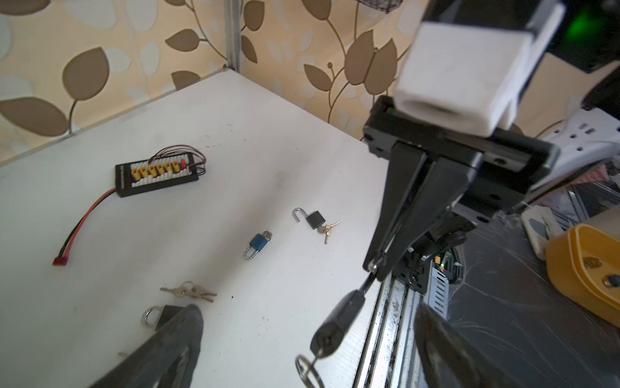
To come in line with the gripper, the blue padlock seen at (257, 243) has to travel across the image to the right.
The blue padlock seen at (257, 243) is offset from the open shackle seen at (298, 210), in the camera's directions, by 7.2 centimeters to the left, 5.4 centimeters down and 7.5 centimeters back.
